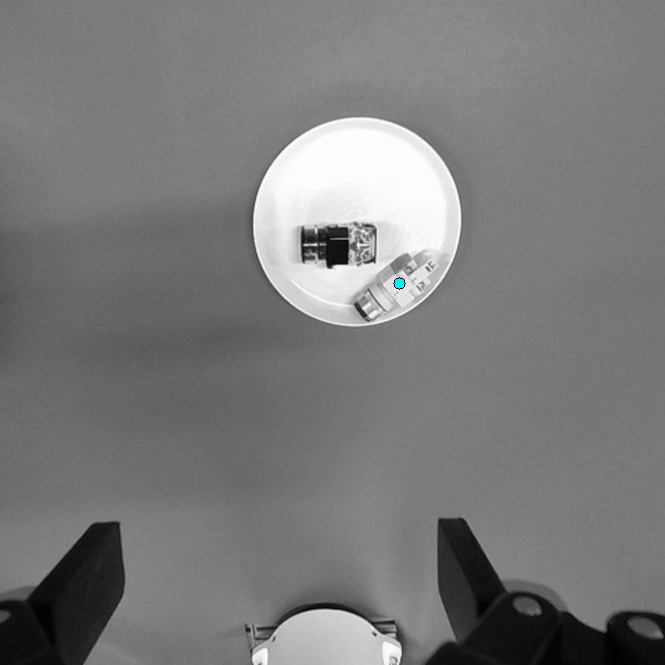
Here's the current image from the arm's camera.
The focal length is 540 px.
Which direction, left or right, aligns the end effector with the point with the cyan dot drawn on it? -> Right
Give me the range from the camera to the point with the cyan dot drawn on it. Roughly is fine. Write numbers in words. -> Forty-seven centimetres
